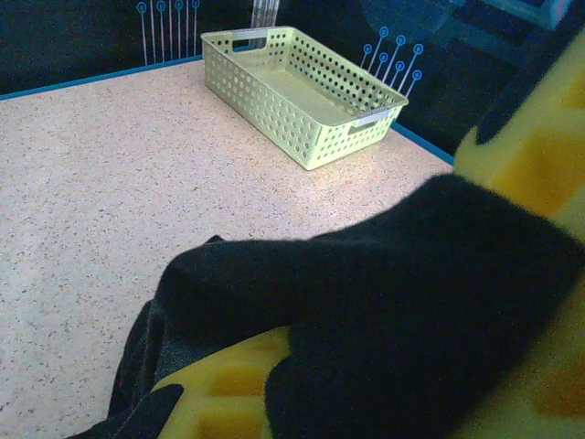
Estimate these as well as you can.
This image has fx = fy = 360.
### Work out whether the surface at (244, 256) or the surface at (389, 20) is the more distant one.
The surface at (389, 20).

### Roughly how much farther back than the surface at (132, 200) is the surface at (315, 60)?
26.0 cm.

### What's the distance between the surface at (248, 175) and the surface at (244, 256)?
39.8 cm.

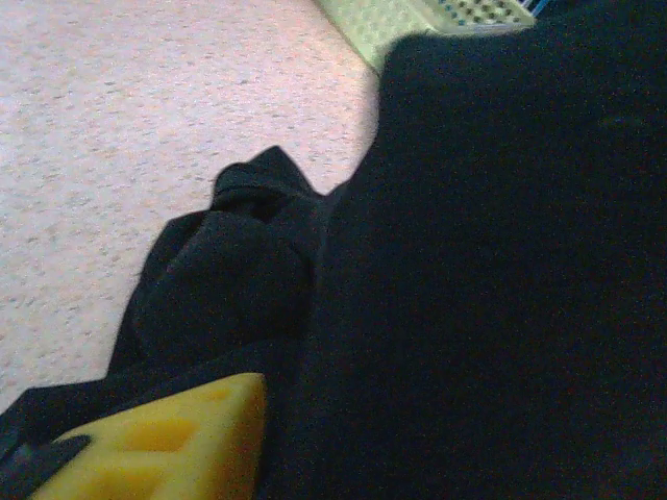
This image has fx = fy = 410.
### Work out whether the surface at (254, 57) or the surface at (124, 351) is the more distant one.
The surface at (254, 57).

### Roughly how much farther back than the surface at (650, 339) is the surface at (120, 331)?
15.2 cm.

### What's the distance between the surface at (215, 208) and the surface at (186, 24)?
25.6 cm.

